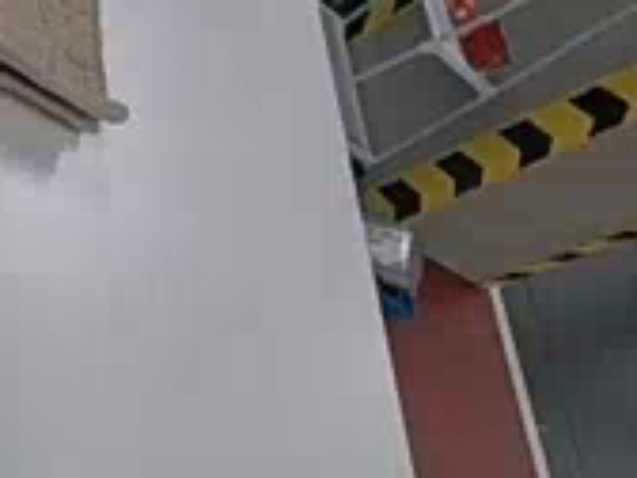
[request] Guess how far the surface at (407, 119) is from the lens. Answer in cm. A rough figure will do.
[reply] 251 cm
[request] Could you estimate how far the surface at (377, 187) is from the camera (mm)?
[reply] 2492 mm
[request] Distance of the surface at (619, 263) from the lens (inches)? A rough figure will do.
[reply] 205 in
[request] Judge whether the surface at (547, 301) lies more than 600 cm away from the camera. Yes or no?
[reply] no
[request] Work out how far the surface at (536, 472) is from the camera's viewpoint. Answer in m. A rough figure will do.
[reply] 2.78 m
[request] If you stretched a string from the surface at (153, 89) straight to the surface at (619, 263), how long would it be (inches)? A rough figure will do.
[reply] 203 in
